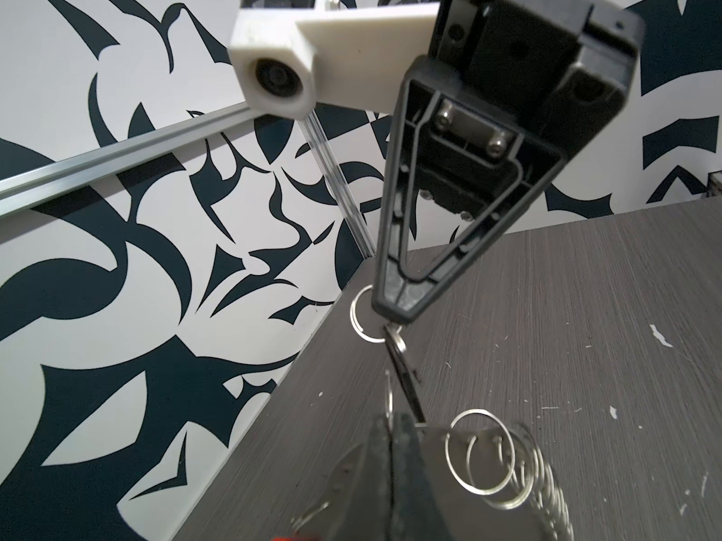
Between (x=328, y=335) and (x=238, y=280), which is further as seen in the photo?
(x=328, y=335)

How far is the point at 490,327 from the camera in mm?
450

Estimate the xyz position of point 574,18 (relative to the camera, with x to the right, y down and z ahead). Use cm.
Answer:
(6.3, -7.0, 8.2)

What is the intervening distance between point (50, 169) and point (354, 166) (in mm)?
543

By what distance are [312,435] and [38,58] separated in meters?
0.56

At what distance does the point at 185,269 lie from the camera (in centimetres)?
51.9

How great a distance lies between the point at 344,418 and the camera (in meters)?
0.45

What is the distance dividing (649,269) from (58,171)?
760mm

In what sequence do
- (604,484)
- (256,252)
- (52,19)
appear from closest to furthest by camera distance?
(604,484) < (52,19) < (256,252)

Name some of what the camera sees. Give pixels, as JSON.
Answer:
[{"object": "silver ring", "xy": [360, 319]}, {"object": "thin black key", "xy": [403, 371]}]

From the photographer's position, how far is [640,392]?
29.1 centimetres

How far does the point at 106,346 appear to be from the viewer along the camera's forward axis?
0.43 metres

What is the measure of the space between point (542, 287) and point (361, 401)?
1.065 feet

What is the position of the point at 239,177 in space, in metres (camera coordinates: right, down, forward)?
(-0.232, -0.170, 0.611)

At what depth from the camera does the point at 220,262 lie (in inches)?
22.29

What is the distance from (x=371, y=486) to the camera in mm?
67

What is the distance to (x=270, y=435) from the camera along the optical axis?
490mm

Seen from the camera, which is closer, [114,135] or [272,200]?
[114,135]
